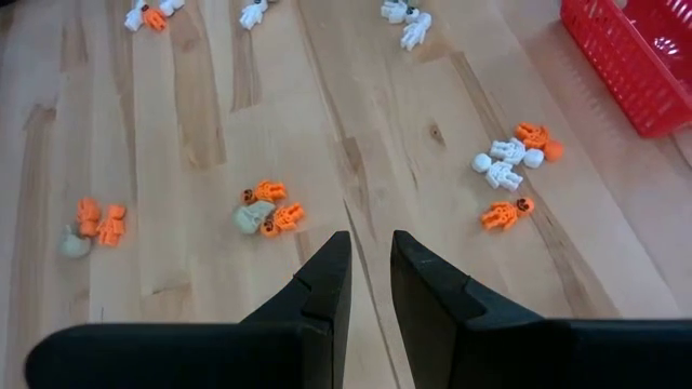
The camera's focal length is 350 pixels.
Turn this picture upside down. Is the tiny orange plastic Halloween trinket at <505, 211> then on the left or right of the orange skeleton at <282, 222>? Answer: left
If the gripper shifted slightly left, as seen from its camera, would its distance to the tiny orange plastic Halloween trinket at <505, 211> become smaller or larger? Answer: larger
